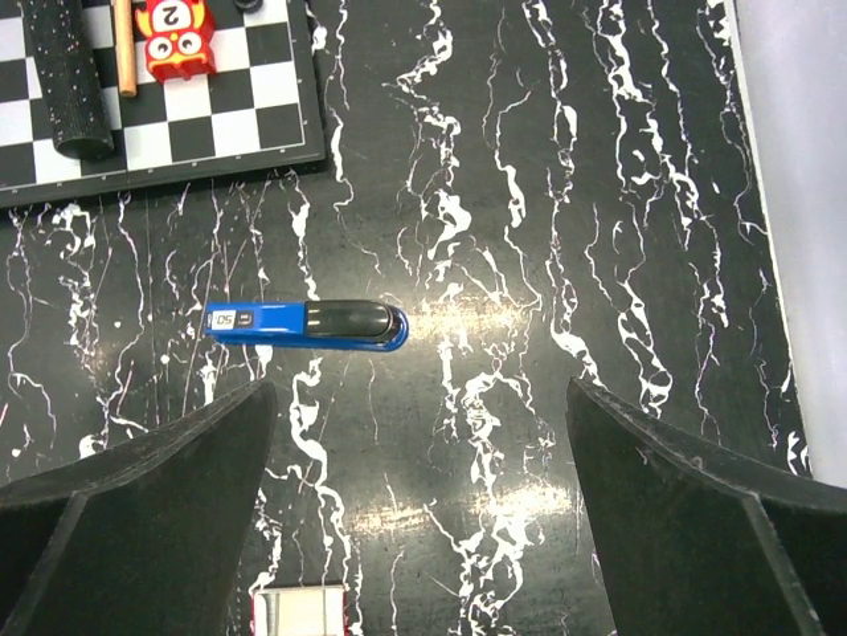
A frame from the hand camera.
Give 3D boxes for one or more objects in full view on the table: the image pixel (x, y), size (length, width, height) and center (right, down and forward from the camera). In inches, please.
1. blue stapler: [340, 323]; [5.9, 1.3, 2.4]; [-3.4, 0.2, 15.3] in

